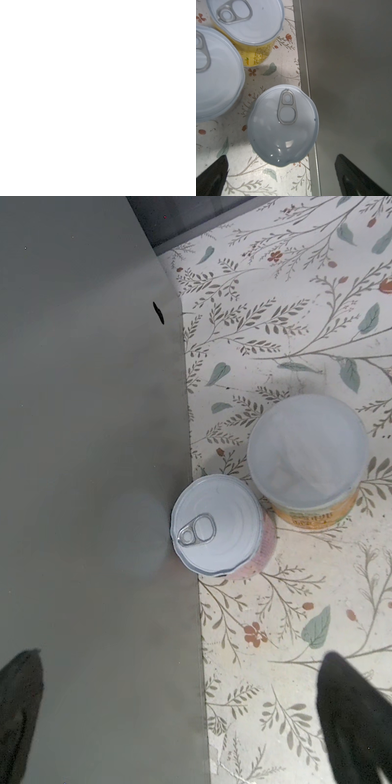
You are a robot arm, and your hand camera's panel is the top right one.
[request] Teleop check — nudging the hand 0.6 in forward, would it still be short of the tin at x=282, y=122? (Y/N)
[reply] Y.
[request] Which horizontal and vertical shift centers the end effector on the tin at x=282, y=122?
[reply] Right 0.1 in, up 0.8 in.
